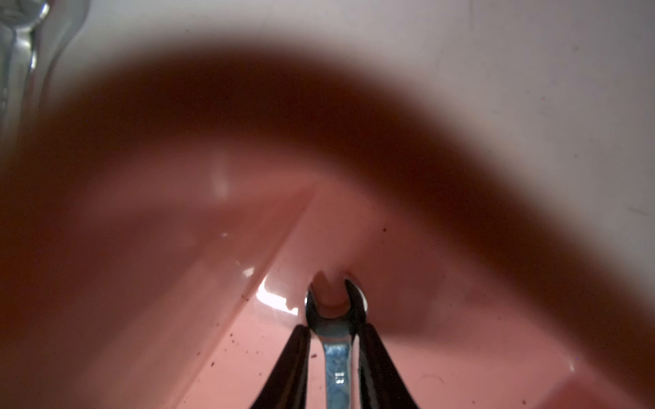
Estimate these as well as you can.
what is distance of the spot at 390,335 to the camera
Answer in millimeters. 103
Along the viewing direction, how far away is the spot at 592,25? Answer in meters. 0.078
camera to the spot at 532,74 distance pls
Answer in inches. 3.2
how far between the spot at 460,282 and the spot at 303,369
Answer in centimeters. 7.1
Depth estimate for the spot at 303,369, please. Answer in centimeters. 8.3
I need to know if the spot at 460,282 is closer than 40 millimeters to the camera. No
